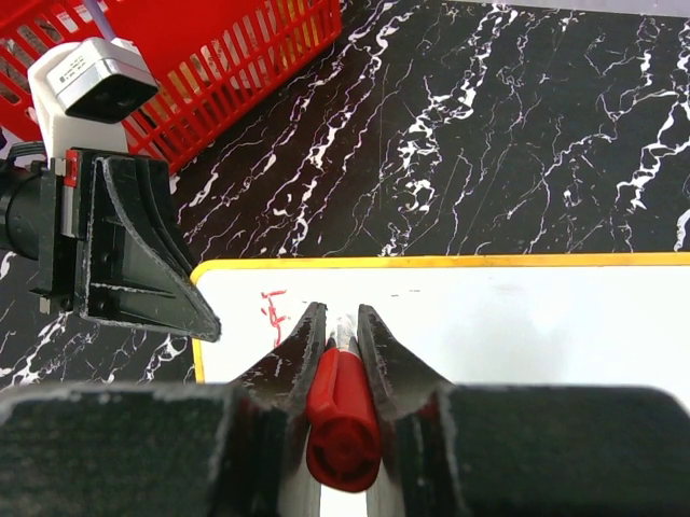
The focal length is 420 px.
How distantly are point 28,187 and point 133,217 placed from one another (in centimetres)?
7.3

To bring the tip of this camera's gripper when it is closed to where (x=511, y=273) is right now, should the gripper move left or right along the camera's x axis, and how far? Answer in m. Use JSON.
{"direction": "right", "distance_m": 0.083}

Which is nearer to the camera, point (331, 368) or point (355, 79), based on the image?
point (331, 368)

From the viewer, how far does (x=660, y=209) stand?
0.364m

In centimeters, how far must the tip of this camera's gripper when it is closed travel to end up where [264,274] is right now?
10.7

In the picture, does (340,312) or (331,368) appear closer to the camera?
(331,368)

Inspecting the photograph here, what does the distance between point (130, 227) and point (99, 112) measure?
72 mm

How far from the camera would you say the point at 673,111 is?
411mm

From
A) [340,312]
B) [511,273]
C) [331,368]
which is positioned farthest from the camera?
[340,312]

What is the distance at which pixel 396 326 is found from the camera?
0.748 feet

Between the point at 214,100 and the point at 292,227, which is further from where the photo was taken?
the point at 214,100

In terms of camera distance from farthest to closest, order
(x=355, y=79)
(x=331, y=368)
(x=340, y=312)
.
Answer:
(x=355, y=79)
(x=340, y=312)
(x=331, y=368)

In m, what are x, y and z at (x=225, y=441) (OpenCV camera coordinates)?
(-0.010, 0.014, 0.034)

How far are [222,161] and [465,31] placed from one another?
1.151 feet

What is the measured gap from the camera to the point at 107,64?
8.84 inches

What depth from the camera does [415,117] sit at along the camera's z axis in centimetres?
48.0

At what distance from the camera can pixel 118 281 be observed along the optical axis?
257 millimetres

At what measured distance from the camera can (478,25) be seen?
540 mm

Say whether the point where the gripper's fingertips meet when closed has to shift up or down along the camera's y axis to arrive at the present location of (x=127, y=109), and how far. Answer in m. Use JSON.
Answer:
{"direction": "up", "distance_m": 0.114}

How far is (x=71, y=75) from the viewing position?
228 mm

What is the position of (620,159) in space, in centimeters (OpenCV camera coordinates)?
(25.7, -9.8, 39.6)

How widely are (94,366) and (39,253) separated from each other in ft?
0.688

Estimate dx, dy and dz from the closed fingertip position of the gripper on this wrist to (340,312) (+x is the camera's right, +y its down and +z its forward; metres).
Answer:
(-0.003, 0.008, 0.086)

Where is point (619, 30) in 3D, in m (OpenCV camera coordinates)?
(0.312, -0.268, 0.481)

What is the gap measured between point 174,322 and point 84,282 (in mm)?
56

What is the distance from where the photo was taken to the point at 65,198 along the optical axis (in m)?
0.237

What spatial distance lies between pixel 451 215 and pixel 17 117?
0.395 m
